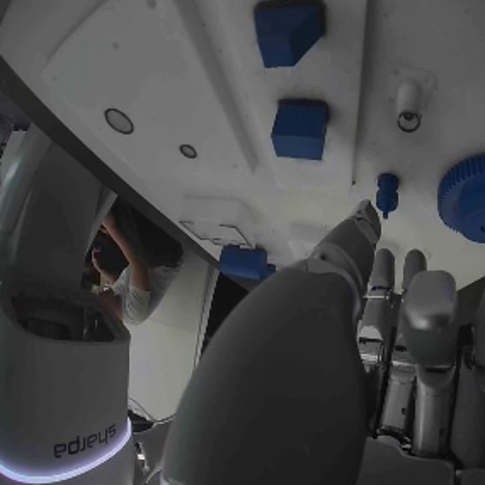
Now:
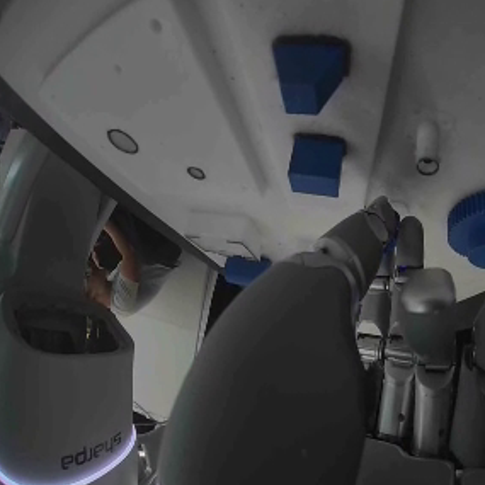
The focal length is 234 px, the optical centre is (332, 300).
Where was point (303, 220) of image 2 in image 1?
[295, 201]
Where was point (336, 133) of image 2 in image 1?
[317, 96]
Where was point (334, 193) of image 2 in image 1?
[318, 156]
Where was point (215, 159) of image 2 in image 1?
[205, 134]
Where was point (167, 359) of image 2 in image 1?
[168, 361]
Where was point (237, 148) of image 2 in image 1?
[226, 122]
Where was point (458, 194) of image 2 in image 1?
[446, 162]
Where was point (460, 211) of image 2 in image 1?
[449, 180]
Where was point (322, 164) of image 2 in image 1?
[304, 126]
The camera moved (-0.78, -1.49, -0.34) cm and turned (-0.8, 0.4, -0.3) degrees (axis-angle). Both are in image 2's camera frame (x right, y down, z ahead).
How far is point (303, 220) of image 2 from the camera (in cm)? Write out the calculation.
Same point in image 1: (295, 201)
Lens distortion: too large to triangulate
Depth by eye ~ 18.4 cm
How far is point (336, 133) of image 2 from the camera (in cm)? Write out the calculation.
Same point in image 1: (317, 96)
Lens distortion: too large to triangulate
Depth by eye ~ 8.8 cm
